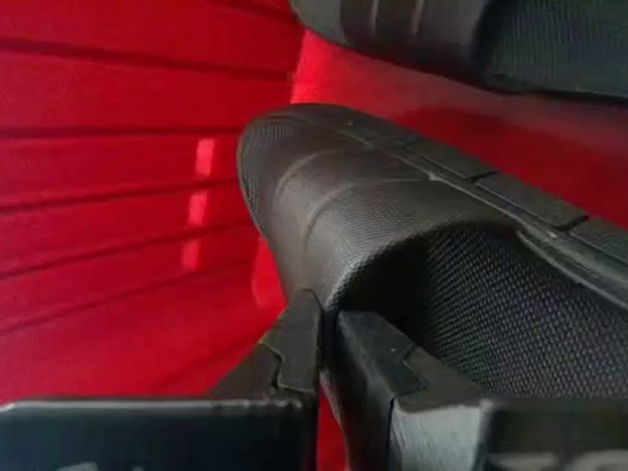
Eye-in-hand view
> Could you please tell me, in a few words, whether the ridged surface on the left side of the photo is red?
Yes, it is red.
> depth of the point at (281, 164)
14.7 cm.
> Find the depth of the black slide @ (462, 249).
11.4 cm.
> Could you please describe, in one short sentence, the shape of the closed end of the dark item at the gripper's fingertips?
The closed end is rounded.
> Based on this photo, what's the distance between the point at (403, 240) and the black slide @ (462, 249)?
2.5 cm.
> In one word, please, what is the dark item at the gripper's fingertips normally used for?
Walking
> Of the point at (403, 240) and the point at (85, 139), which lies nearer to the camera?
The point at (403, 240).
